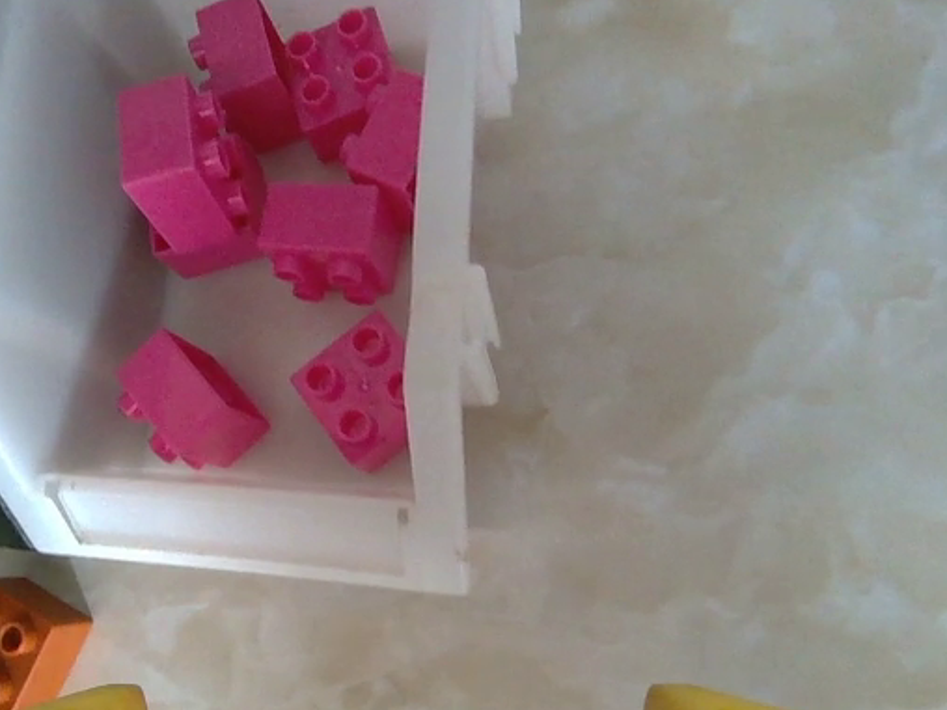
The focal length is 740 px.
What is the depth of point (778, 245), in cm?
20.1
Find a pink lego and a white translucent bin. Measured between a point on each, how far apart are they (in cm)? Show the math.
Pink lego: pixel (178, 390), depth ≈ 19.7 cm
White translucent bin: pixel (49, 289), depth ≈ 18.6 cm
Gap in the image plane ≈ 3.9 cm
Depth gap = 19.7 - 18.6 = 1.1 cm
Distance = sqrt(gap in the image plane^2 + depth gap^2) = sqrt(3.9^2 + 1.1^2) = 4.1 cm
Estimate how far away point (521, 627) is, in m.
0.20
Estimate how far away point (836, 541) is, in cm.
18.6
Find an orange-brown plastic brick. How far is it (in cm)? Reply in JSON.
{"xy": [15, 641], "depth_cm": 21.2}
